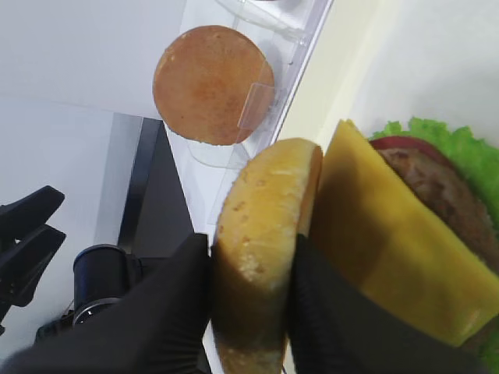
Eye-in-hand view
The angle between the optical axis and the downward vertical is 65°.
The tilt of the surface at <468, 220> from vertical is 18°.
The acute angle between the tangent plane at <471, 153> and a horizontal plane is 18°.
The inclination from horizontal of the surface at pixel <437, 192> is 46°.
